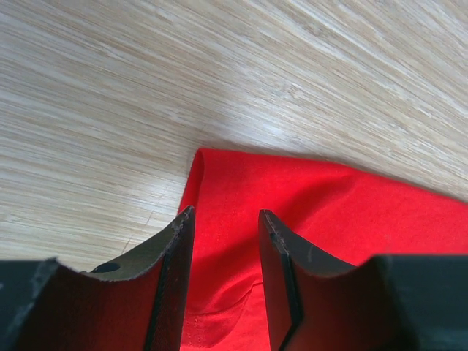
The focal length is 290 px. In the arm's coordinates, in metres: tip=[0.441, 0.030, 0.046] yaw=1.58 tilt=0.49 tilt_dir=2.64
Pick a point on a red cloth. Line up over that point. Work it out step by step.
Red cloth: pixel (358, 215)
Spot straight below the gripper: (217, 189)
Error right in the picture ≈ 0.110 m
Error up in the picture ≈ -0.040 m
Picture right, in the arm's axes = (cos(yaw), sin(yaw)) = (cos(1.58), sin(1.58)) = (-0.009, 1.000)
Picture up, in the arm's axes = (-sin(yaw), cos(yaw)) = (-1.000, -0.009)
Move = error right × picture right + error up × picture up = 0.110 × (-0.009, 1.000) + (-0.040) × (-1.000, -0.009) = (0.039, 0.110) m
Goal = tip + move = (0.441, 0.030) + (0.039, 0.110) = (0.480, 0.140) m
Length of the move = √(0.039² + 0.110²) = 0.117 m
Lined up before the move (within 0.02 m)? 0.117 ≥ 0.02, so no
